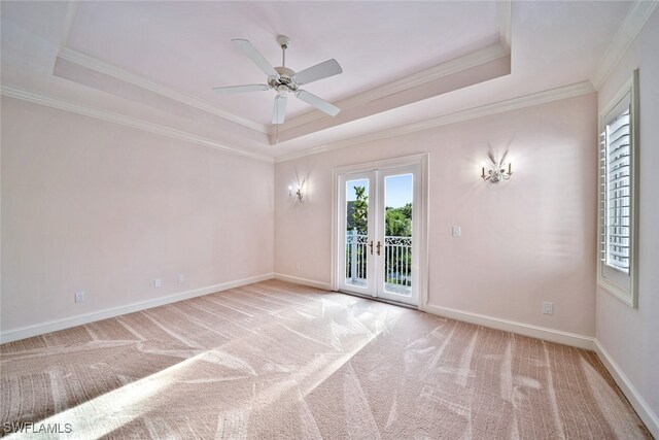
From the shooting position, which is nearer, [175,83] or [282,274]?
[175,83]

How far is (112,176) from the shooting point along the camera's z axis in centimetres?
345

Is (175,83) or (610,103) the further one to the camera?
(175,83)

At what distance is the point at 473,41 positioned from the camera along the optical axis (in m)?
2.45

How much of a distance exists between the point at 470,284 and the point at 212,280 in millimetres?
4131

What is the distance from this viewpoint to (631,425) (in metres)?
1.67

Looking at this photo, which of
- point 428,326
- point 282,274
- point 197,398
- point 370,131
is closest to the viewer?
point 197,398

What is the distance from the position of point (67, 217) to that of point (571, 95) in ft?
19.3

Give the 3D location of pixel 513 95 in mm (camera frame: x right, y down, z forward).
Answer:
(2085, -1413, 2902)

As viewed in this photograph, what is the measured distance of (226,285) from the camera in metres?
4.77

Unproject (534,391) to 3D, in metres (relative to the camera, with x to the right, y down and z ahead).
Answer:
(1.61, 1.34, 2.01)

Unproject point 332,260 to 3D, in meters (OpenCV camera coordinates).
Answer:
(0.05, 0.75, 4.76)

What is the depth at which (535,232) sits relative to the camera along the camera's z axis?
2.88m

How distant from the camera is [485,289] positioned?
3.21 meters

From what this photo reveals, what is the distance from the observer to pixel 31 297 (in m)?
2.88

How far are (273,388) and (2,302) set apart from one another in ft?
10.3

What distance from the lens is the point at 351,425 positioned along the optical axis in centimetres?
168

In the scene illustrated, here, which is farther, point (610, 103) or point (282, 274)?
point (282, 274)

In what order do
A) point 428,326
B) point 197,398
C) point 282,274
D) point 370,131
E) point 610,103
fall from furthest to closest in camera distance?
1. point 282,274
2. point 370,131
3. point 428,326
4. point 610,103
5. point 197,398

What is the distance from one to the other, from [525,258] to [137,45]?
15.4ft

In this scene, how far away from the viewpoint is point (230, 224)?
4.88 metres

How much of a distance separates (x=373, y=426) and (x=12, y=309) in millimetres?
3887

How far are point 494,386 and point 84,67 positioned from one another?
496 centimetres
